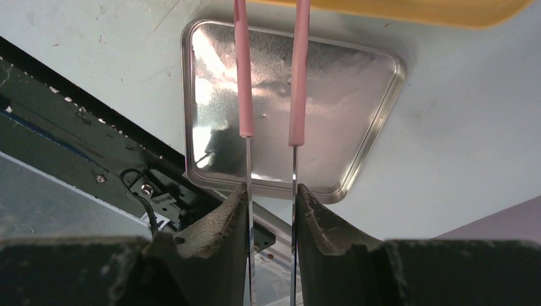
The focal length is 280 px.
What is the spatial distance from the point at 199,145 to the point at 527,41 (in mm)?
302

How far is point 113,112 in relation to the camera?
27.2cm

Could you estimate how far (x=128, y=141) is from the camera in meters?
0.290

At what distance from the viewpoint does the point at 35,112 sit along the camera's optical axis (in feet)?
0.881

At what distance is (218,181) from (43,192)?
0.227m

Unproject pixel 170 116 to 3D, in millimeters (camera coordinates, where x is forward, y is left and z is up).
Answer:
(272, 102, 37)

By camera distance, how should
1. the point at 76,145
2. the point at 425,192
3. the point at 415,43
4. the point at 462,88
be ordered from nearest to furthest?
1. the point at 415,43
2. the point at 462,88
3. the point at 76,145
4. the point at 425,192

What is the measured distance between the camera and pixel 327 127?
0.895ft

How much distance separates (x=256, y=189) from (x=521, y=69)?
0.274 meters

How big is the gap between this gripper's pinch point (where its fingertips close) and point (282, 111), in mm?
126

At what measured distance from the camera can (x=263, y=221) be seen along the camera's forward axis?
374 mm

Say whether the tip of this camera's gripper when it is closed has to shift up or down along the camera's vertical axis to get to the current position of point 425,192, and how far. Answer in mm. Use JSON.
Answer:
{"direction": "down", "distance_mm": 30}

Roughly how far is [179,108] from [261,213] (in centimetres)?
17.4

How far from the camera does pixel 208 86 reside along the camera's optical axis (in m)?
0.247

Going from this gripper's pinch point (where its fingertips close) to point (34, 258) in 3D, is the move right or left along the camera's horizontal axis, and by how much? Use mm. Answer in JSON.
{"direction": "left", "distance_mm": 28}

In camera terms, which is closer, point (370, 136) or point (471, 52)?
point (471, 52)

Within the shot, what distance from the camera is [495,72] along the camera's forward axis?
0.768 ft

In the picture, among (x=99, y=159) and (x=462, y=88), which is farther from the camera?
(x=99, y=159)

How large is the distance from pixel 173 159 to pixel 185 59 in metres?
0.121

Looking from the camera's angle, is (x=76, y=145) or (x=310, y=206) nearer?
(x=310, y=206)

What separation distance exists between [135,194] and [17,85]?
0.515 feet

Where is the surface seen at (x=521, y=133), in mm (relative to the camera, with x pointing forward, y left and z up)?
(274, -251, 20)

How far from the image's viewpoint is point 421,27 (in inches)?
8.37

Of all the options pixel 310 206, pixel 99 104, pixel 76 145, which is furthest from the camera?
pixel 76 145

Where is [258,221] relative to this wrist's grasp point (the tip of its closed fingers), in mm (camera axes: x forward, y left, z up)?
(225, 19, -75)

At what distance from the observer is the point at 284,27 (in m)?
0.214

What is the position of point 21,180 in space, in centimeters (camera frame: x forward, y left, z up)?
(32.9, 30.5, -3.3)
